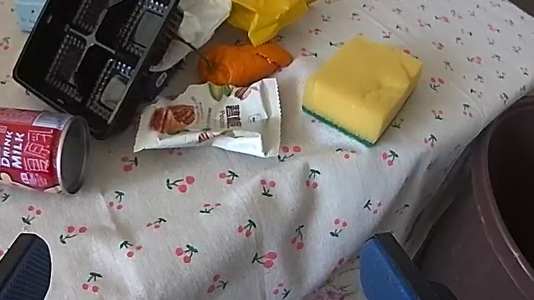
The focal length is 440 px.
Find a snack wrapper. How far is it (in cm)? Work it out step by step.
Pixel: (215, 116)
Opposite edges: (141, 117), (280, 117)
Apparent size = 280 − 141 = 139 px
Physical size ≈ 9.9 cm
Distance = focal length × physical size / apparent size = 440 × 9.9 / 139 = 31.3 cm
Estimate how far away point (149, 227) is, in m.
0.26
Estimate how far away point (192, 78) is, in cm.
35.2
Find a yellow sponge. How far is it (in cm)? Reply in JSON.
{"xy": [366, 80], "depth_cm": 29.8}
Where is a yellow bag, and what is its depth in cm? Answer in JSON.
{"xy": [263, 9], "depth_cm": 36.3}
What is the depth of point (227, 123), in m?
0.32
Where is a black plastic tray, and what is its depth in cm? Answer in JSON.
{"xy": [107, 22], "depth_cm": 32.3}
